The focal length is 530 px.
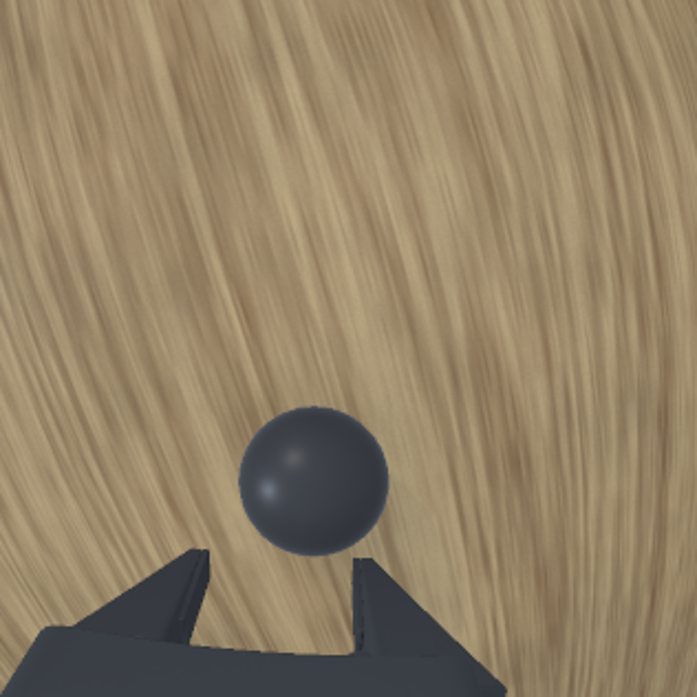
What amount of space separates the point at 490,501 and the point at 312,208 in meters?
0.113

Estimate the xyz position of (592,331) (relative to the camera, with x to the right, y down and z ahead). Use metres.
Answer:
(0.080, -0.007, 0.160)

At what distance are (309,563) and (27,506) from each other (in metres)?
0.111

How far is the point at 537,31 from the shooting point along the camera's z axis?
138 millimetres

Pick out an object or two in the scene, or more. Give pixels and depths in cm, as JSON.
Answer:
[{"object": "ball", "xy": [314, 481], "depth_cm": 12.5}]

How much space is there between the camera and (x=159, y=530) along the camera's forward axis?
17.3 centimetres

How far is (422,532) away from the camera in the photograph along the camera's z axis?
17.5 centimetres

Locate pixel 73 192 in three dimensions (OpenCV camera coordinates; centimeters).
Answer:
(-8.5, -5.1, 14.6)

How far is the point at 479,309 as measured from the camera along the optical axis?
0.158 m

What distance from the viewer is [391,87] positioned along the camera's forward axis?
5.60 inches

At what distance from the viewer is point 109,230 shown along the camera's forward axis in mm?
149

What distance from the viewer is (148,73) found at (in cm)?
13.8

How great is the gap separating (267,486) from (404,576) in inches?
3.23

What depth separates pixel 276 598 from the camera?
0.180 m
